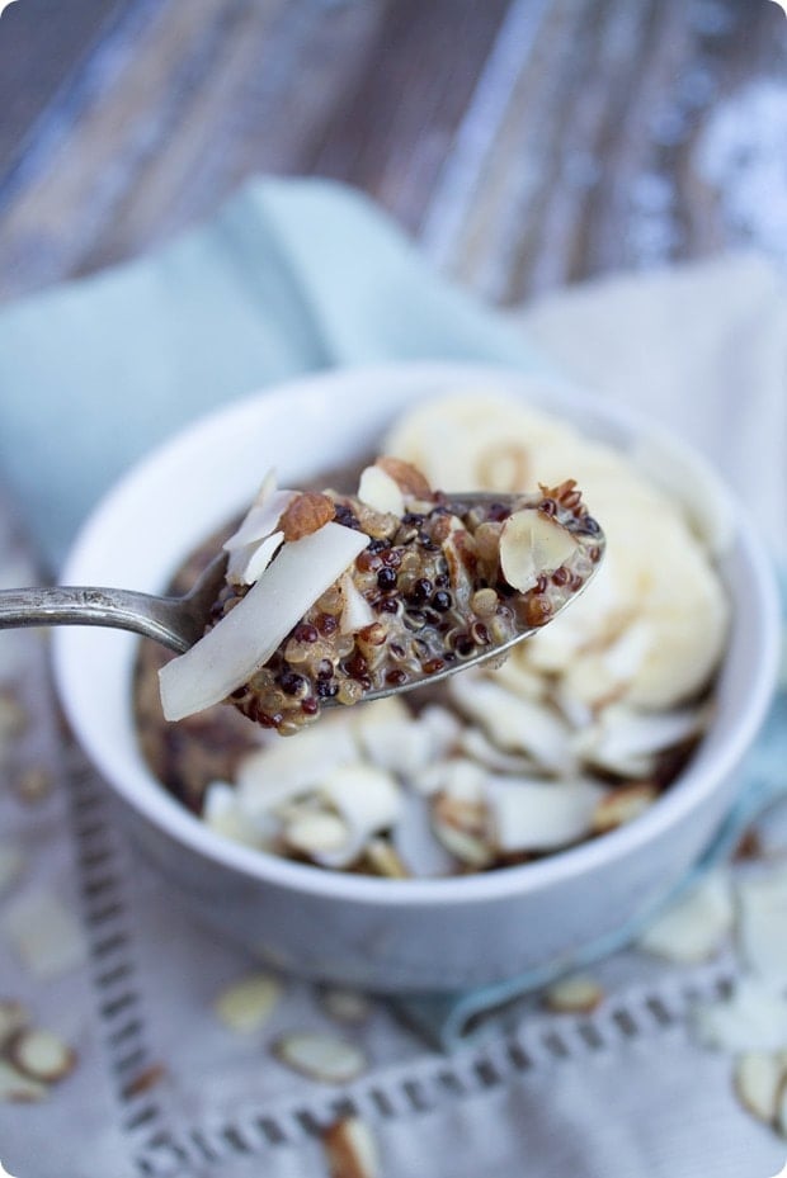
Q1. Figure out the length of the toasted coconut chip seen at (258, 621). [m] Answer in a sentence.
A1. The longest measurement of the toasted coconut chip seen at (258, 621) is around 0.029 m.

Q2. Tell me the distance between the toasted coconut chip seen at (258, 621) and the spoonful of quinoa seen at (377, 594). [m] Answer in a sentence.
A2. The 3D distance between the toasted coconut chip seen at (258, 621) and the spoonful of quinoa seen at (377, 594) comes to 0.015 m.

